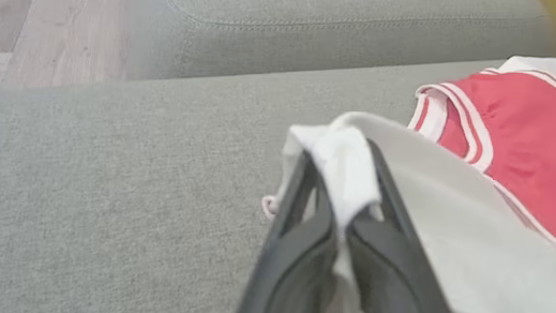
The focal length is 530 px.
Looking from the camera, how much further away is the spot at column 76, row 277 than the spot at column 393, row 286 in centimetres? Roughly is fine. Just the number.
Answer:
16
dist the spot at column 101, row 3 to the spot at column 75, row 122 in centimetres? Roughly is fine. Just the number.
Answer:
116
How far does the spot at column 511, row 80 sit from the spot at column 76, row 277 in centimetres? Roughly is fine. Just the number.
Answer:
30
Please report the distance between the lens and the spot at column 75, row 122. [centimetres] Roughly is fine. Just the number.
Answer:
34
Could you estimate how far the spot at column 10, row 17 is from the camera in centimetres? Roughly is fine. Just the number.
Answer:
128
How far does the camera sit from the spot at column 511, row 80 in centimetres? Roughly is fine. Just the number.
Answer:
36
